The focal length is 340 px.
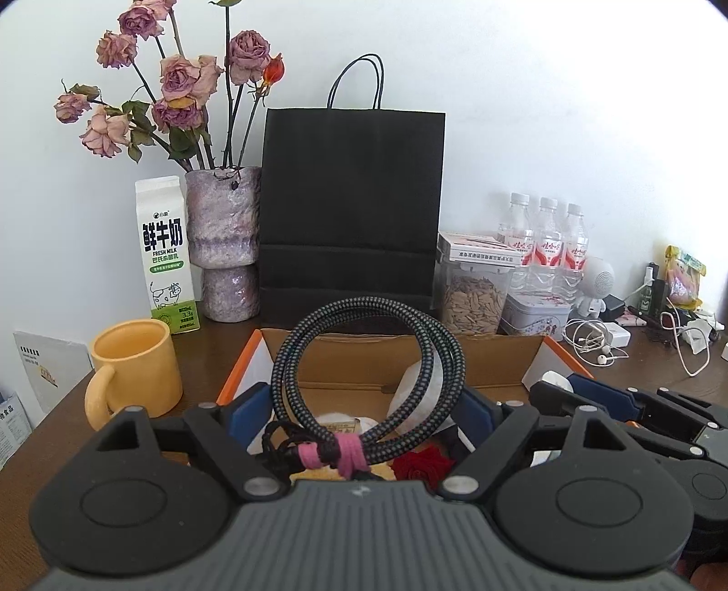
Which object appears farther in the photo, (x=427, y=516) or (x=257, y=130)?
(x=257, y=130)

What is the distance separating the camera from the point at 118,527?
0.037 metres

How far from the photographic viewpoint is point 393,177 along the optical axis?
0.435 m

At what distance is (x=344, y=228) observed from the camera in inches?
18.19

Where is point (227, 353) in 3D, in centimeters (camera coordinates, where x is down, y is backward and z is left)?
(6.7, -42.8, 18.0)

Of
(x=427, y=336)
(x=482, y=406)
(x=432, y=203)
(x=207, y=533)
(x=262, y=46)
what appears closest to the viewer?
(x=207, y=533)

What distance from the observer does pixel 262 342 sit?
33.3 cm

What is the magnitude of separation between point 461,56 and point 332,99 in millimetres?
243

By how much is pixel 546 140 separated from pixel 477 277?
31.4 cm

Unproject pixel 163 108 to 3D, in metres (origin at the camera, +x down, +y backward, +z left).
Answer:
(-0.234, -0.306, 0.238)

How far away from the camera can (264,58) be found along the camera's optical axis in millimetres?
319

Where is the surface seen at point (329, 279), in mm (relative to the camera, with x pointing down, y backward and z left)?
(-35, -486, 47)

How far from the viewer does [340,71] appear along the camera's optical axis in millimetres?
471

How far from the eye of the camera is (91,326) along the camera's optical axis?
64.2cm

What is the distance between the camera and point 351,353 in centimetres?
35.2

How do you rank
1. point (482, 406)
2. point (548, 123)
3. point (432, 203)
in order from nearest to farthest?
point (482, 406), point (432, 203), point (548, 123)

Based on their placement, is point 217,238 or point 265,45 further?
point 217,238

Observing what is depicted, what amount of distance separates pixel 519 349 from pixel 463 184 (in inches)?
12.39

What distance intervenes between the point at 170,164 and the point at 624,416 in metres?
0.706

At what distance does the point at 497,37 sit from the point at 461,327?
0.530 meters

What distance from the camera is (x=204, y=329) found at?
48.4 cm

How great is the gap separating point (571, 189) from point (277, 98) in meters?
0.558

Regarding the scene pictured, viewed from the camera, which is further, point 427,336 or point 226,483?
point 427,336
